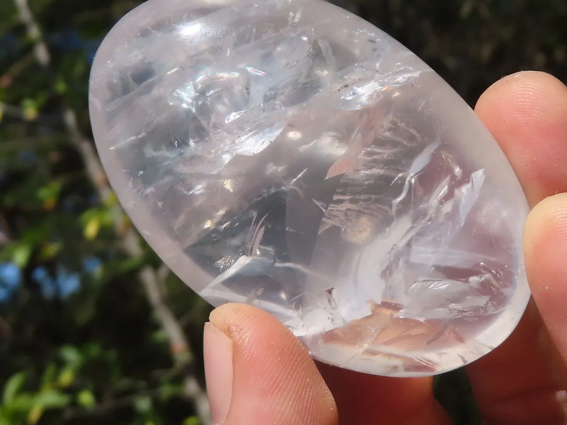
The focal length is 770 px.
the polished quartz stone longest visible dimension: 0.066 m.
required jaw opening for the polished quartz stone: 0.042 m.
